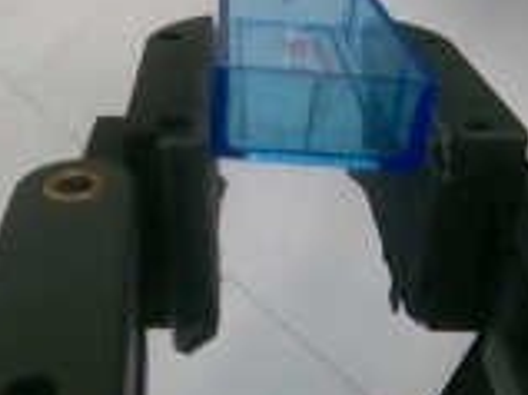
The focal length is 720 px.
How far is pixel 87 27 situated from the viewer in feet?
0.70

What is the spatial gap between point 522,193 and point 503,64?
18.0 cm

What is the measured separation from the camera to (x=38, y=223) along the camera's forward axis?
0.07m

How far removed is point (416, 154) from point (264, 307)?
0.10 meters

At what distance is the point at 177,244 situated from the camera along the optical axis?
0.09 metres

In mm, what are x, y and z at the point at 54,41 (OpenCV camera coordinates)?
(-62, -46, 210)

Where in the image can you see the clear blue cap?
[313,68]

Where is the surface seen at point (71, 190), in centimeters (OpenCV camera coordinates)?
(-2.2, -0.1, 8.1)

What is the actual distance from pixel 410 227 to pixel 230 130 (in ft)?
0.09

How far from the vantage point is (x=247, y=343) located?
7.33 inches

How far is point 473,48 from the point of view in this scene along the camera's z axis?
24.9 centimetres

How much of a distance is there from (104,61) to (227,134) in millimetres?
129

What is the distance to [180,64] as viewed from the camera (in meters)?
0.10

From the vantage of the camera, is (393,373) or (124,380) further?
(393,373)

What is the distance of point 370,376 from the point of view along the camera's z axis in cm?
19.1

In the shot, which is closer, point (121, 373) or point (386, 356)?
point (121, 373)

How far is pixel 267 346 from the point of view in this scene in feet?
0.61

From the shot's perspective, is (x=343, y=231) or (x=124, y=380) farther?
(x=343, y=231)
